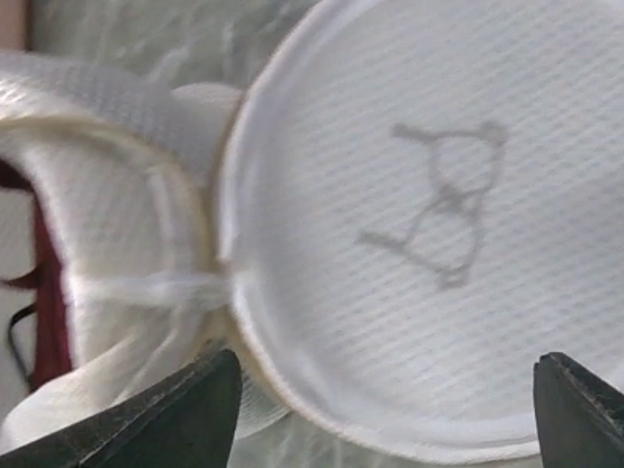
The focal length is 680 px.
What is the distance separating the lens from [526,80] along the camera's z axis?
0.210m

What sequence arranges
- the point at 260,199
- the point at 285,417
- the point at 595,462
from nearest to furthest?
the point at 595,462 → the point at 260,199 → the point at 285,417

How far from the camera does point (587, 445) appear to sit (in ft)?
0.317

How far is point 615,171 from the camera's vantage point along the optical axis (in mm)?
194

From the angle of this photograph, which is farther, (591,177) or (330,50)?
(330,50)

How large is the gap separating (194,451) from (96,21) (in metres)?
0.389

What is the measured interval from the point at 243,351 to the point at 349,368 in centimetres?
3.4

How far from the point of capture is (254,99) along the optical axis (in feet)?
0.750

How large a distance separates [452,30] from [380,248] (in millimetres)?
74

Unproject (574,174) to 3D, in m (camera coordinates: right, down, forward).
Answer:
(0.080, -0.018, 0.199)

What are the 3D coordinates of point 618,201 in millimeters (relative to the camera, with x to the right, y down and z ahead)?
(91, -10, 192)

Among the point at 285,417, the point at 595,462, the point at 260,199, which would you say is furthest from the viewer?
the point at 285,417

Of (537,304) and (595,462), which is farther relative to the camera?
(537,304)

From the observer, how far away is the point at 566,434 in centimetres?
10.9

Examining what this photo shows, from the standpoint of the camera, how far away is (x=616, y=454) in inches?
3.21

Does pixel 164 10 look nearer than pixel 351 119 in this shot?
No

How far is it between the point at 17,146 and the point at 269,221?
0.081 m

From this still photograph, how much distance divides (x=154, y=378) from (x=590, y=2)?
17.6cm

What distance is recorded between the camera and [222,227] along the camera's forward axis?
218 mm

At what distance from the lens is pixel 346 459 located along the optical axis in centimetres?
27.9

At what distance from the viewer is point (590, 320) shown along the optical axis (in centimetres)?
19.0

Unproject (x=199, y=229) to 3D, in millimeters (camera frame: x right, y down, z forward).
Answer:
(-34, -1, 219)

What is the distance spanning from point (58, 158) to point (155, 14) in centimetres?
21.0
